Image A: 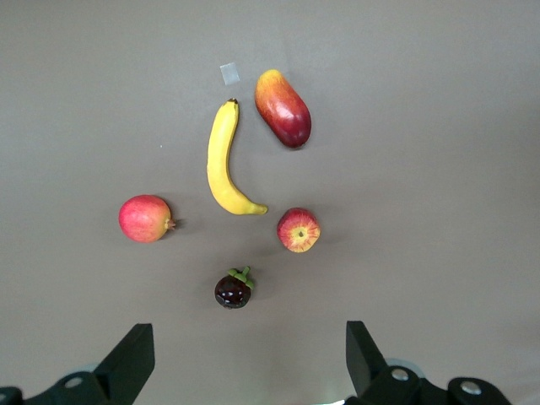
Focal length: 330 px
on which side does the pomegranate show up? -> Left.
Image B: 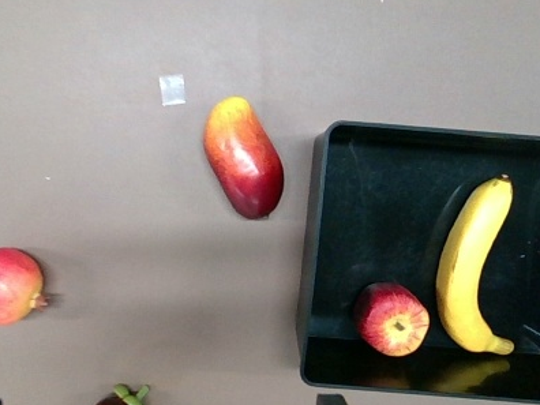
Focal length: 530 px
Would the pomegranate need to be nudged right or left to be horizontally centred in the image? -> Right.
